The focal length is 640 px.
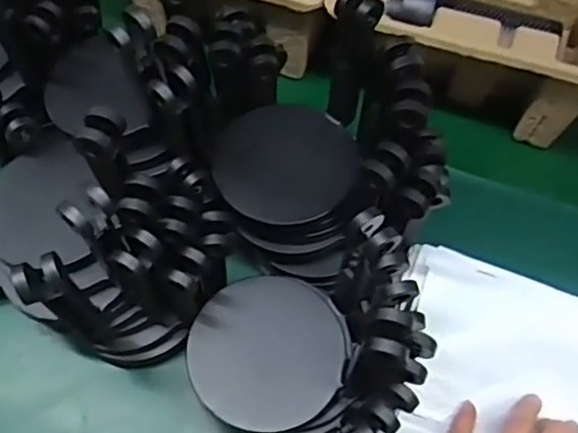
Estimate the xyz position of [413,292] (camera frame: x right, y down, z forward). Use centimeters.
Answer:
(6.6, 4.1, 34.5)

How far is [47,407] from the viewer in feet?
1.494

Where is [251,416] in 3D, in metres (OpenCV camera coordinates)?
(-0.024, 0.123, 0.390)

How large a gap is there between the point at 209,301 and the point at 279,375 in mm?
66

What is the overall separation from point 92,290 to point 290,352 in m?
0.133

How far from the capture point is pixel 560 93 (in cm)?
49.8

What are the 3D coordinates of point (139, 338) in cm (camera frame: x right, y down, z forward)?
(-10.7, 8.7, 44.8)

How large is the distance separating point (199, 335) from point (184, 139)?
0.130 meters

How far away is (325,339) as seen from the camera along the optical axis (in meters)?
0.408

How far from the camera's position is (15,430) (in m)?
0.448

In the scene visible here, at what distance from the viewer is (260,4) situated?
1.708 ft

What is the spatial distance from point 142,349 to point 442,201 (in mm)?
231

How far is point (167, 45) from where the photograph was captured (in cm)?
37.3

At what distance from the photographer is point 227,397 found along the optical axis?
395mm

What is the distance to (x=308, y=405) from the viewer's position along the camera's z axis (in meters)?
0.392

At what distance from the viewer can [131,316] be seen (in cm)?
43.2
